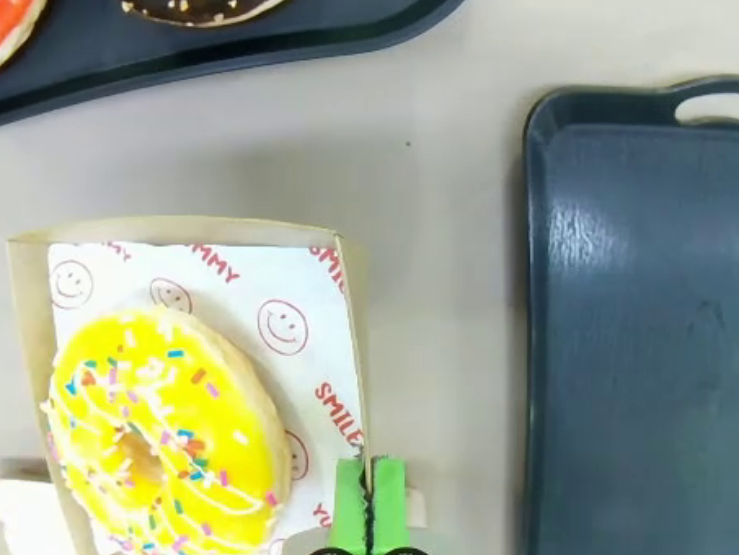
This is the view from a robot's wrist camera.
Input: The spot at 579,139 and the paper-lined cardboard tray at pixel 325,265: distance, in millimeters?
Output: 236 millimeters
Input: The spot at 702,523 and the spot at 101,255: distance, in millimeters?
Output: 437 millimeters
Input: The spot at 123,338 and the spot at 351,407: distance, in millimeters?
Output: 68 millimeters
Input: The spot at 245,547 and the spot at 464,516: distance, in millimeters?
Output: 252 millimeters
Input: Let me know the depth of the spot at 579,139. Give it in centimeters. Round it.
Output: 33 centimeters
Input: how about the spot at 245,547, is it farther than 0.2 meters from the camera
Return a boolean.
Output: false
